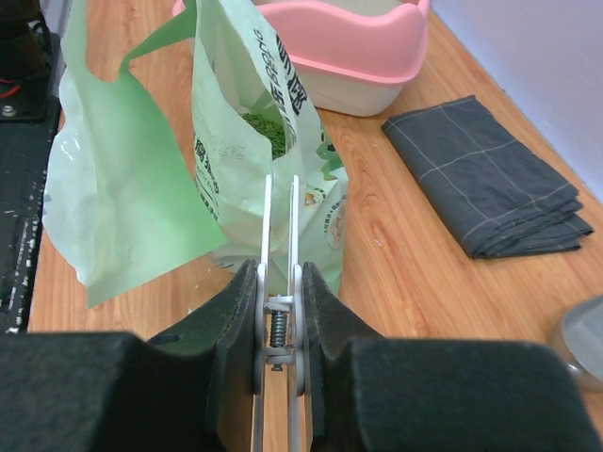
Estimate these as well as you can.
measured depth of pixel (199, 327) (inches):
3.3
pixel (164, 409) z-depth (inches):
1.7
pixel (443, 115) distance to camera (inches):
21.2
